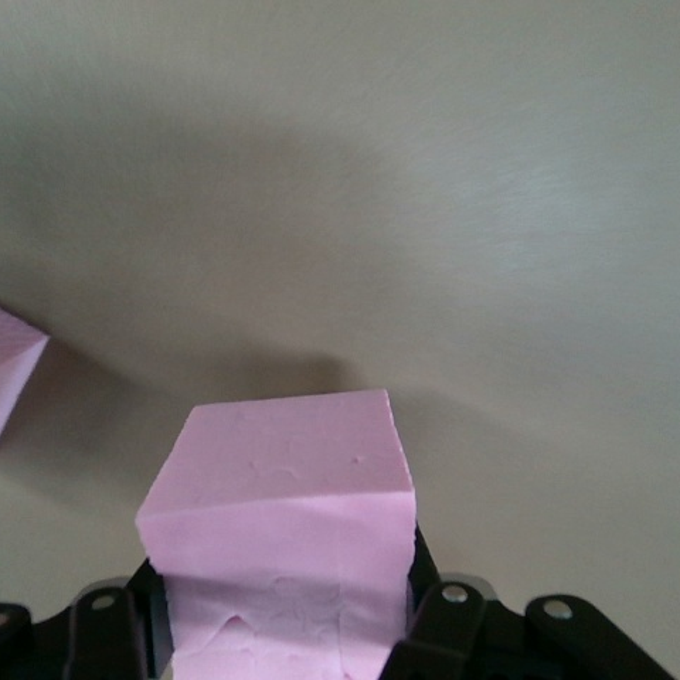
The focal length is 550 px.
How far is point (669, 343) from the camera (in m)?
0.20
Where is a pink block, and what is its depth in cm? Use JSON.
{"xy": [275, 520], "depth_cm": 11.7}
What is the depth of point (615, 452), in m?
0.21
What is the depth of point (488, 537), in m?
0.23
